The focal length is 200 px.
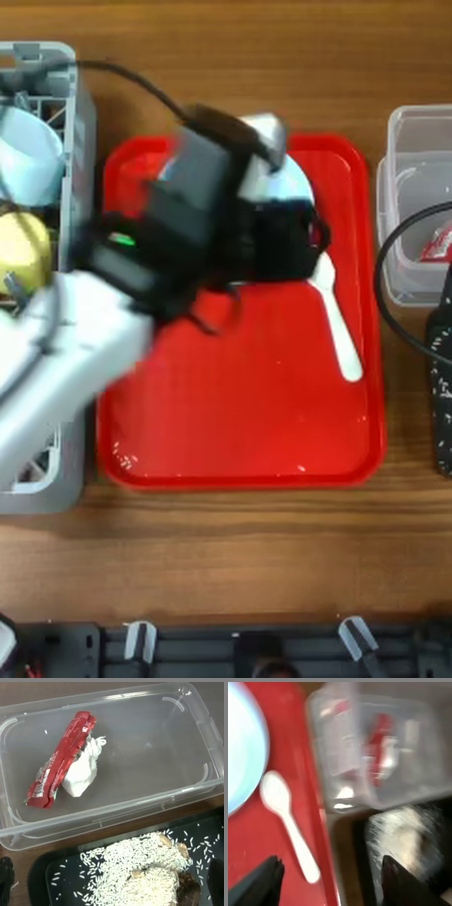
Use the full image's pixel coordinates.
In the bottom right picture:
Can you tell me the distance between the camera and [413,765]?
422mm

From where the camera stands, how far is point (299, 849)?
10.55 inches

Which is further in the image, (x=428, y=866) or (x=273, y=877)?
(x=428, y=866)

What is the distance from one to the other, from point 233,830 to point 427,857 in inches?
14.38

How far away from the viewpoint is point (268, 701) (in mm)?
266

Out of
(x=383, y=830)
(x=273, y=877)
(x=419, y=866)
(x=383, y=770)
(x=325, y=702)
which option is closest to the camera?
(x=273, y=877)

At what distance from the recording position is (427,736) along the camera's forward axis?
0.46 meters

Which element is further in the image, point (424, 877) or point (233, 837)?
point (424, 877)

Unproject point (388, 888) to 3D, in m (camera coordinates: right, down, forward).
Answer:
(0.020, 0.039, 0.083)

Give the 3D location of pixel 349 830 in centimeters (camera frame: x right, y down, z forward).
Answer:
(1.4, 5.7, 31.9)

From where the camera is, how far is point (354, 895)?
1.034 feet

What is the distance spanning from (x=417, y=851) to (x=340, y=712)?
30.5cm

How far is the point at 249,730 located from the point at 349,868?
24.0 centimetres

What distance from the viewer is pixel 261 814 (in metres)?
0.25

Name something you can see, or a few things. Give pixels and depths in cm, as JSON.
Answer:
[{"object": "spoon", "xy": [291, 828], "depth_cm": 26.2}]

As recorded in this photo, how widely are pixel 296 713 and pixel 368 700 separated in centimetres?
15.2

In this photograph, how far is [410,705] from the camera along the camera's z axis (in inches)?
16.62

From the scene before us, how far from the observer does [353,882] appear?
1.035 ft
